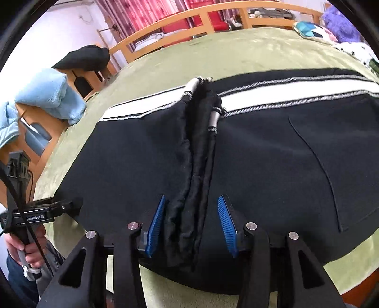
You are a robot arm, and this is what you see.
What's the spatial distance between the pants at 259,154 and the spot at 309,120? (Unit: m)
0.084

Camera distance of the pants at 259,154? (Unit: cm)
13.4

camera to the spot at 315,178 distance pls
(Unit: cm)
9.9

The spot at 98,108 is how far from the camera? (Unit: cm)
53.7

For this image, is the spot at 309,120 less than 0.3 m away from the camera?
Yes

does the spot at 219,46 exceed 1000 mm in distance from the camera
No

